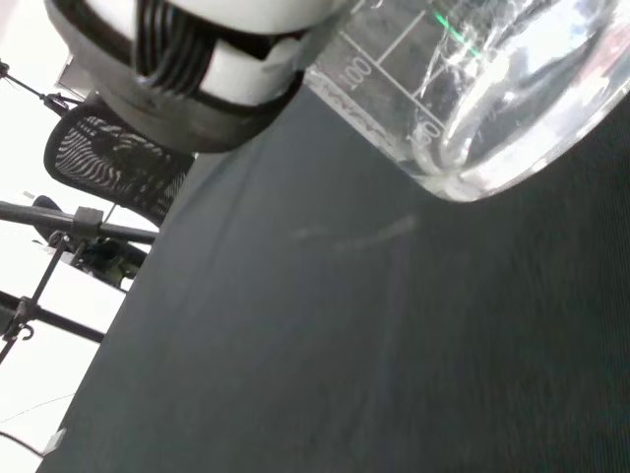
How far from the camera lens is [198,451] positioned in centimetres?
27.4

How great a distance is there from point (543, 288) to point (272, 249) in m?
0.206

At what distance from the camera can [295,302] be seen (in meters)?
0.275

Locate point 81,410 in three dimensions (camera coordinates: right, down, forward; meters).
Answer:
(-0.204, 0.149, 0.523)

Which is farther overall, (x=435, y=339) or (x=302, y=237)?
(x=302, y=237)

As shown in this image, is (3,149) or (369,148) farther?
(3,149)

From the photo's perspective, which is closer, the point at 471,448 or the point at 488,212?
the point at 471,448

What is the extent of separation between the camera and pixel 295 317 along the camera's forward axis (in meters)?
0.266

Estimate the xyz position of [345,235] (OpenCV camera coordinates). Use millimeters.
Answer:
(12, -1, 269)

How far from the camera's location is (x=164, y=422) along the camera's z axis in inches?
13.09

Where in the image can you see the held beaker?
(492,90)

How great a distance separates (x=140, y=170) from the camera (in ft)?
8.001

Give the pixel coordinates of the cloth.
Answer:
(325, 335)

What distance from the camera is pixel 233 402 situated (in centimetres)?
27.1

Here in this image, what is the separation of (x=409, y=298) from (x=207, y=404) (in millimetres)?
142

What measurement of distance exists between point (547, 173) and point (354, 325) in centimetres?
8.6

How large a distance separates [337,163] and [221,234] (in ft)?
0.525

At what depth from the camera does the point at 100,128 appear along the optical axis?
2412 mm

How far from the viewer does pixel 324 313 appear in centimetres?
24.5
